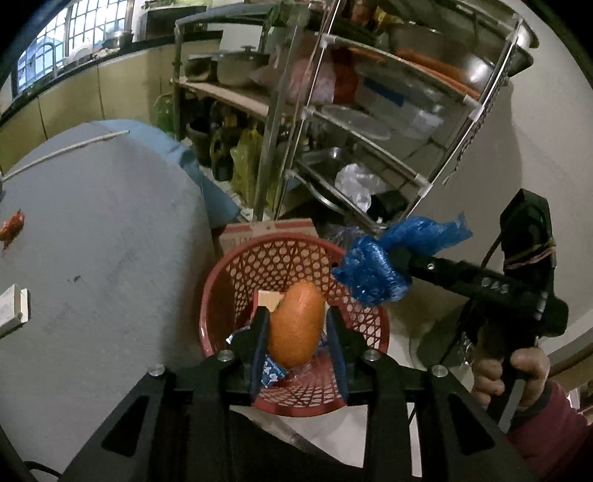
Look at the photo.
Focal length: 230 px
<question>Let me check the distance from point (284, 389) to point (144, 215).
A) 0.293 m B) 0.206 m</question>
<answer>A)</answer>
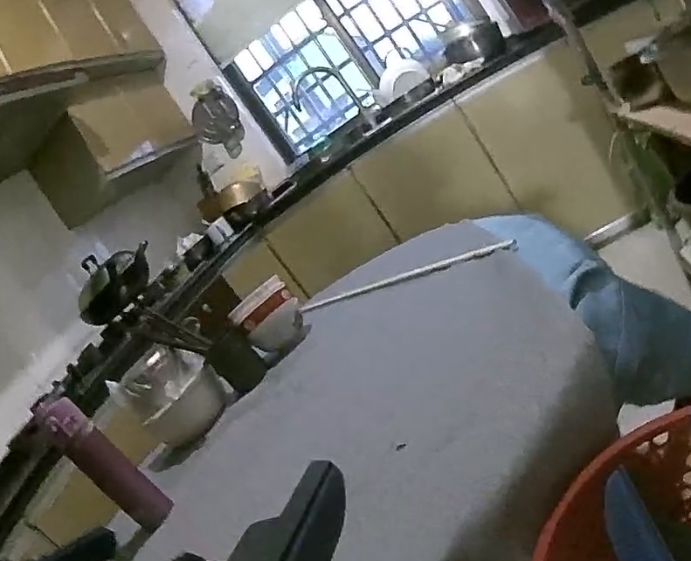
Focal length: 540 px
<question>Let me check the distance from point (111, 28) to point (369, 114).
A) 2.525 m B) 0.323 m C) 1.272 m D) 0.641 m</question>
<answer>C)</answer>
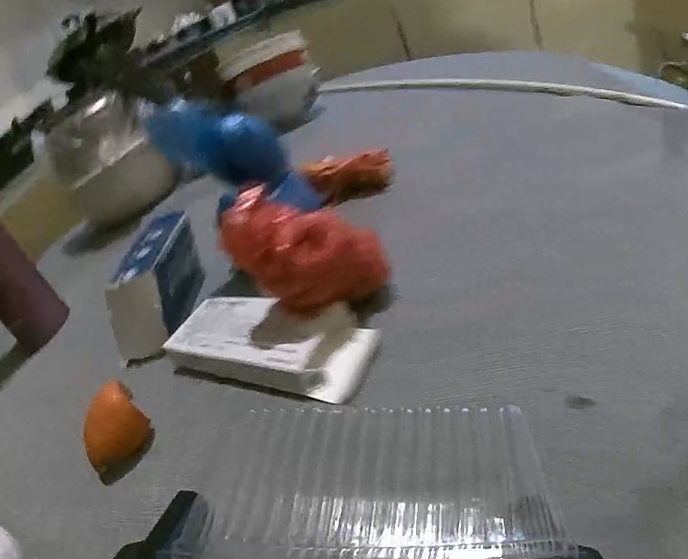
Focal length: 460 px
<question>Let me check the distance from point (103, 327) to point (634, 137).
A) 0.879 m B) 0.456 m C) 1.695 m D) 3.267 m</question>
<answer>B)</answer>
